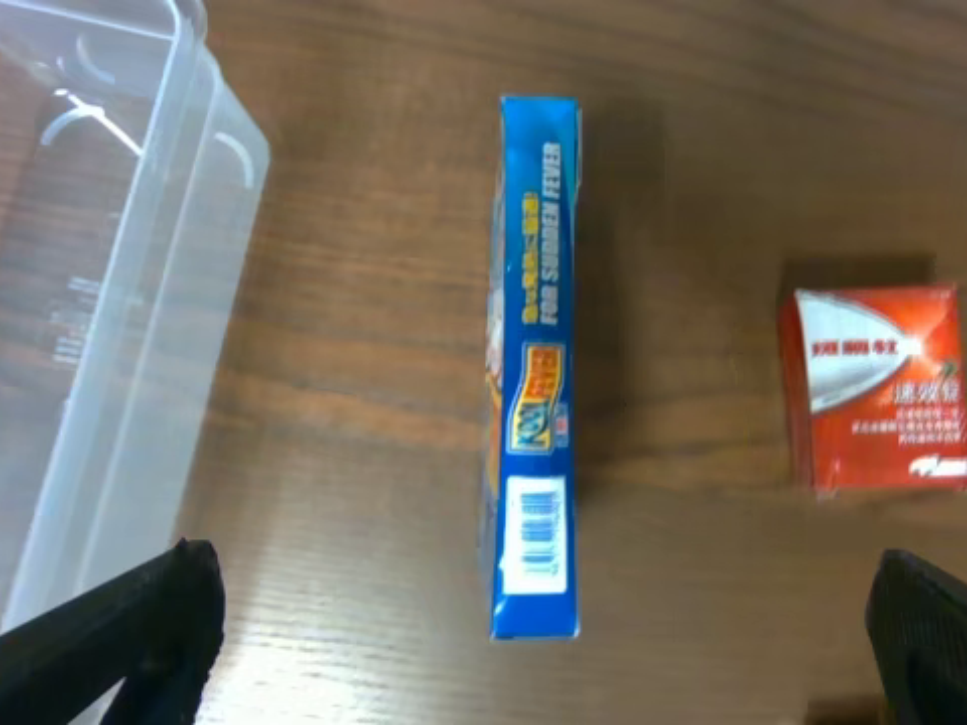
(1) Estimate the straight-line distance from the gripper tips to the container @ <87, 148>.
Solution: 33.1 cm.
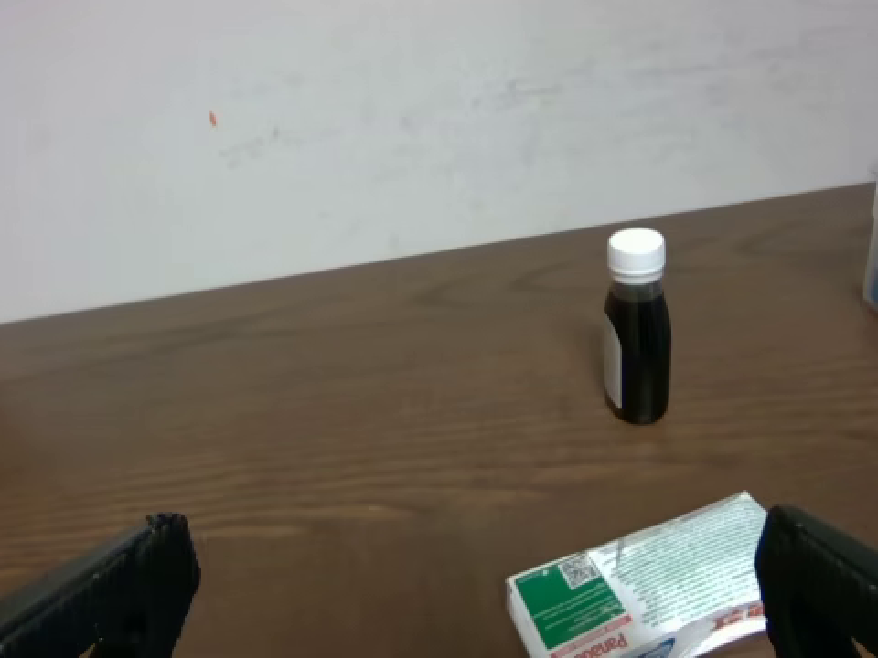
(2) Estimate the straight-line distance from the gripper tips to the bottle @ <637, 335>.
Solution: 25.6 cm.
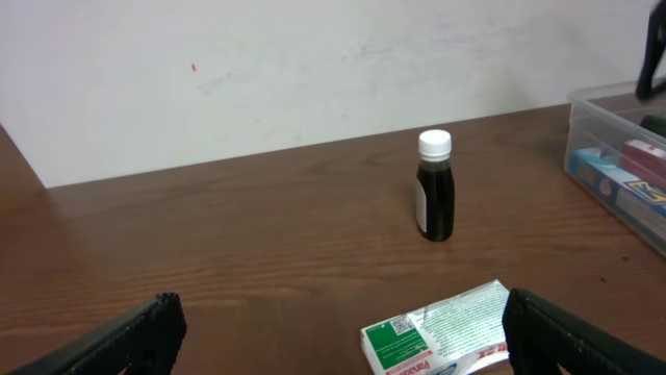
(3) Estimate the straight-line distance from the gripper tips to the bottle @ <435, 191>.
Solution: 25.6 cm.
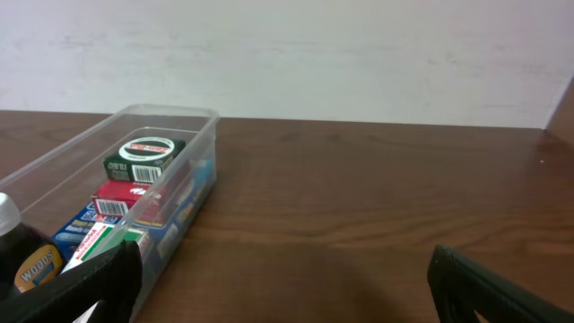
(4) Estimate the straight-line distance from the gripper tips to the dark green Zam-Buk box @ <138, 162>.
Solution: 24.2 cm.
